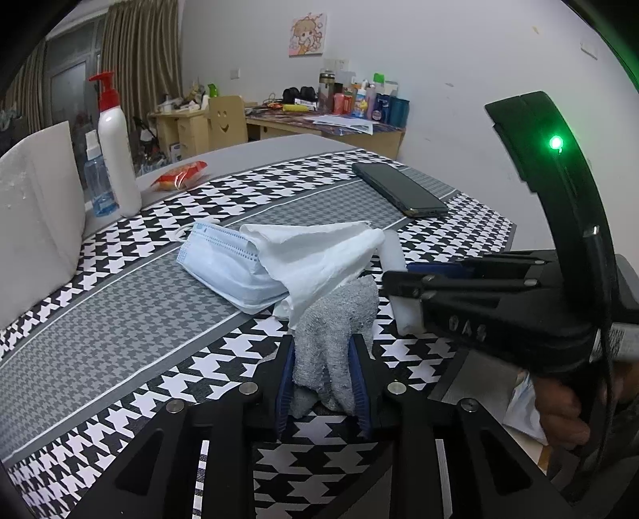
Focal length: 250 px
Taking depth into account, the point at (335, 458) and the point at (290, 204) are 25.1 centimetres apart.
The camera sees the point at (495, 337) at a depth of 7.2 centimetres.
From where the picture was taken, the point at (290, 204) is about 27.4 centimetres away.
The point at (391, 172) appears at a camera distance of 36.2 centimetres.
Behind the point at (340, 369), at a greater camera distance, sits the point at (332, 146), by 37.7 centimetres.
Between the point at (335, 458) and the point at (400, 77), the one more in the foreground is the point at (335, 458).
